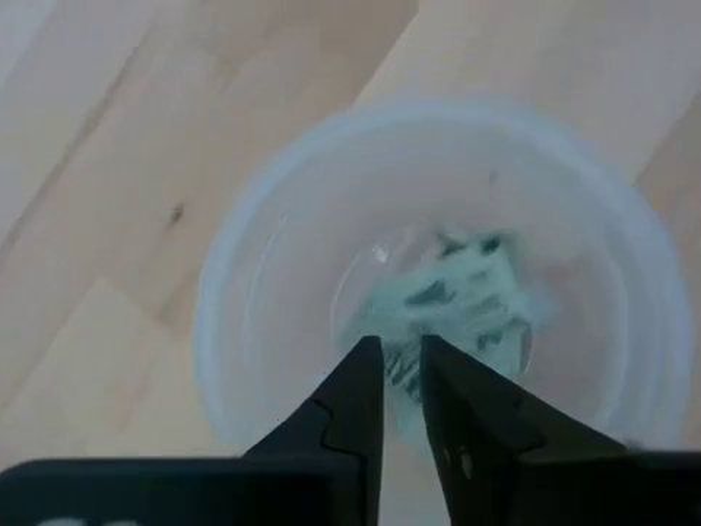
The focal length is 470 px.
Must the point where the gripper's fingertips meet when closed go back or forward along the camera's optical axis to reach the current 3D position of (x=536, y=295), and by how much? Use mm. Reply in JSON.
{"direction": "forward", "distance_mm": 40}

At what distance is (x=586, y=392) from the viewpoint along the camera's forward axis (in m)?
0.14

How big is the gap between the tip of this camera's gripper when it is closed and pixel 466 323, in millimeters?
44

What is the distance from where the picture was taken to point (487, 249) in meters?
0.15

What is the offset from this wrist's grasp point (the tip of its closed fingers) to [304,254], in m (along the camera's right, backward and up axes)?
(-0.026, -0.054, 0.023)

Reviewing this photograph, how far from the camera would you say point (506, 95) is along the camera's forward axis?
6.46 inches

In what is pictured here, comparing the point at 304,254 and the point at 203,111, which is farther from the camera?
the point at 203,111

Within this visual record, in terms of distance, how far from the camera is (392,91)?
0.568 feet

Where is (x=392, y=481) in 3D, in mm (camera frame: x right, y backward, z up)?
(14, -154, -72)

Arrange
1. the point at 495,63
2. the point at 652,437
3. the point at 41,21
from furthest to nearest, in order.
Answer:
the point at 41,21, the point at 495,63, the point at 652,437

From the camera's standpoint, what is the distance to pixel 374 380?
0.08 metres

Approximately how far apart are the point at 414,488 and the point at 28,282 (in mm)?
172

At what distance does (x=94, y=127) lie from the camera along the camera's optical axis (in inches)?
7.82

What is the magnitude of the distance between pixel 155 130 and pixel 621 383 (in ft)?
0.63

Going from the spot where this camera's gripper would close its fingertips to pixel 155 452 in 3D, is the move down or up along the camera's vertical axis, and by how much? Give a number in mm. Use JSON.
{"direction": "down", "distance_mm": 49}

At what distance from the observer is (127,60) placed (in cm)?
20.0

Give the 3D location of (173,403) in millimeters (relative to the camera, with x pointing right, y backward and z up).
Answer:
(-65, -173, -52)

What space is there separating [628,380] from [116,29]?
9.38 inches

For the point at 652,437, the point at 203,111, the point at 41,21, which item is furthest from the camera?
the point at 41,21

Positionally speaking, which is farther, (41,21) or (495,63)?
(41,21)

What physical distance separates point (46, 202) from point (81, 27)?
0.08 metres

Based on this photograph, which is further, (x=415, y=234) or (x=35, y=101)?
(x=35, y=101)

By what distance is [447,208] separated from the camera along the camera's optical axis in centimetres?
15.4

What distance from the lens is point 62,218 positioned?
195mm

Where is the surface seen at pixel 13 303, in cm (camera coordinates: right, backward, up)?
(-13.9, -19.4, -1.7)

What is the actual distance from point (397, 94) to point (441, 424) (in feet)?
0.41

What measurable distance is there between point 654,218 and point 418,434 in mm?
101
